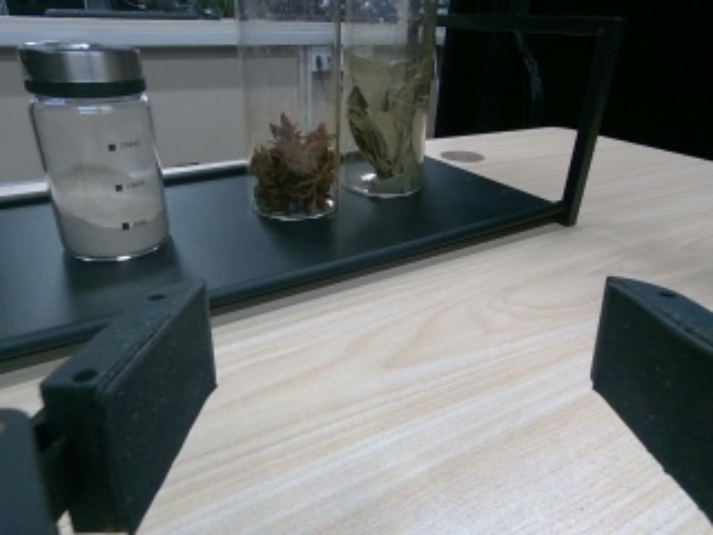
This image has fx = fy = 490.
what length is the shaker jar at (85,83)
A rough figure will do. Write numbers in words.
=> Eleven centimetres
what depth is the shaker jar at (85,83) at
A rough figure will do. Write numbers in words.
=> Twenty-three centimetres
